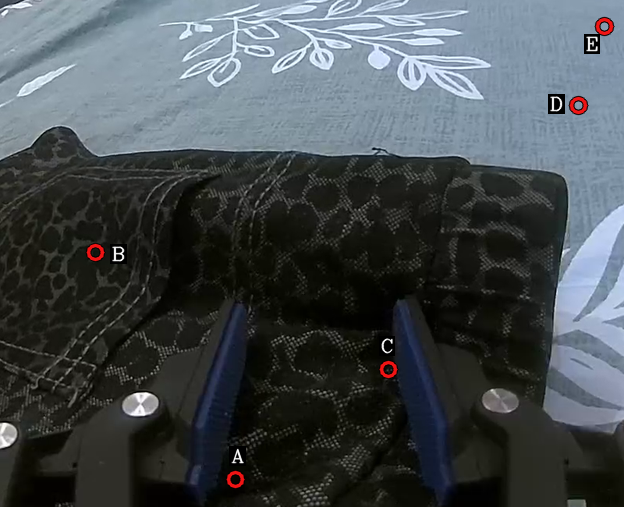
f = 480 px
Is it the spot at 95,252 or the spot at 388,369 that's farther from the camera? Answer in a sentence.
Of the spot at 95,252 and the spot at 388,369, the more distant from the viewpoint is the spot at 95,252.
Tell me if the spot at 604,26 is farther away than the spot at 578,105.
Yep
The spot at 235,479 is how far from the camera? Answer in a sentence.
Seen from the camera, the spot at 235,479 lies at a depth of 3.9 in.
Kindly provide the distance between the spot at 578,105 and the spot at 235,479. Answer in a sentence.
The Euclidean distance from the spot at 578,105 to the spot at 235,479 measures 9.2 in.
